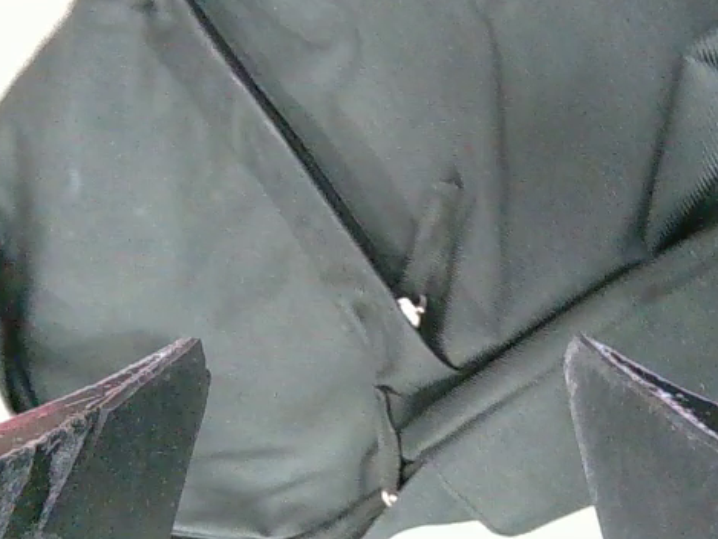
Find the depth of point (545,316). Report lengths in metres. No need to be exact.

0.20 m

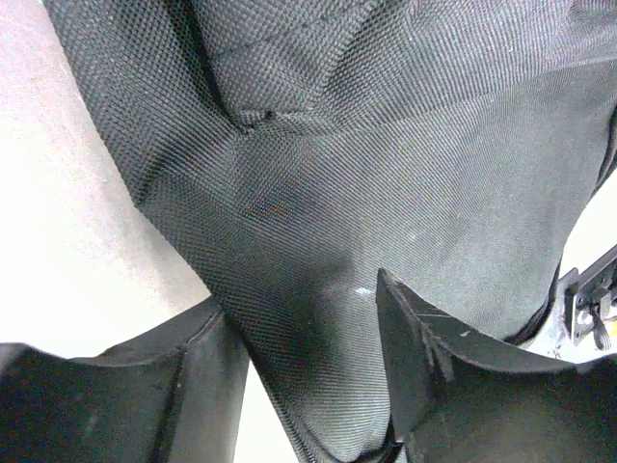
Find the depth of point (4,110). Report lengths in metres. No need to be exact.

0.11 m

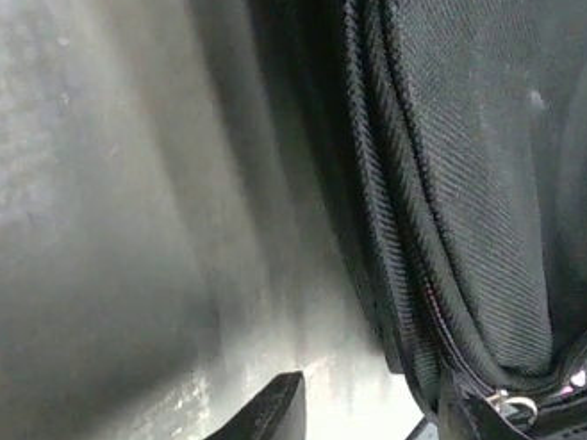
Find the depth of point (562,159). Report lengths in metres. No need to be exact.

0.20 m

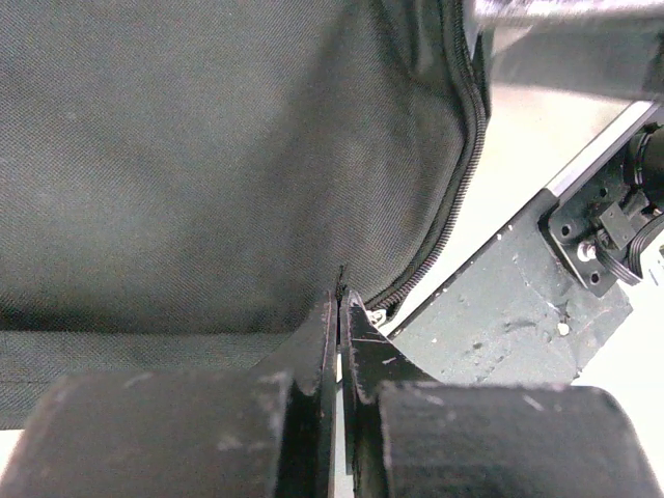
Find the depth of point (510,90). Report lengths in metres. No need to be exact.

0.25 m

